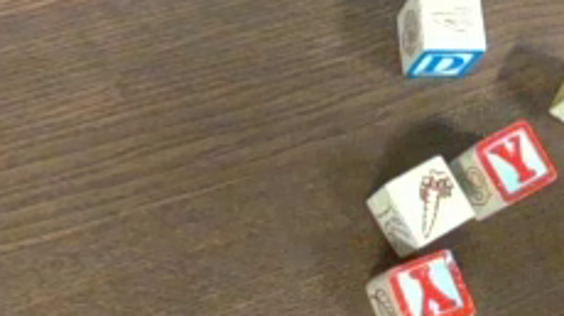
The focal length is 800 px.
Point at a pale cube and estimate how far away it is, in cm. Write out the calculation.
Location: (418, 204)
Edge pixels: (381, 229), (460, 184)
Apparent size = sqrt((460 - 381)^2 + (229 - 184)^2) = 91 px
True size: about 3.9 cm
Depth = focal length * true size / apparent size = 800 * 3.9 / 91 = 34.3 cm
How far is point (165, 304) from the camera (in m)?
0.343
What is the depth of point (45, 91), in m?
0.354
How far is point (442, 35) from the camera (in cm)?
35.6
